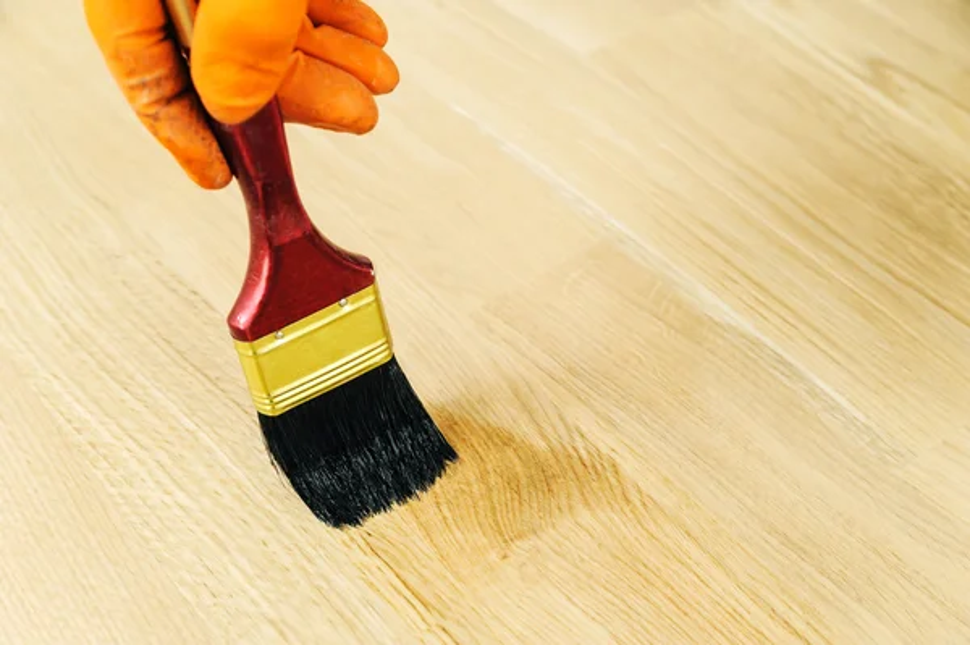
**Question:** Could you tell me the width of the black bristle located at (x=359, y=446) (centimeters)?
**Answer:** 5.8 cm

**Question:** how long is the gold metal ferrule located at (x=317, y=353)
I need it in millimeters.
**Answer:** 52 mm

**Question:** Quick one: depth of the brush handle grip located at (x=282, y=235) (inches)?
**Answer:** 25.3 in

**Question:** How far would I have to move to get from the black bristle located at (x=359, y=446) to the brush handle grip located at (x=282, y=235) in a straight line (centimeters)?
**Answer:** 9.2 cm

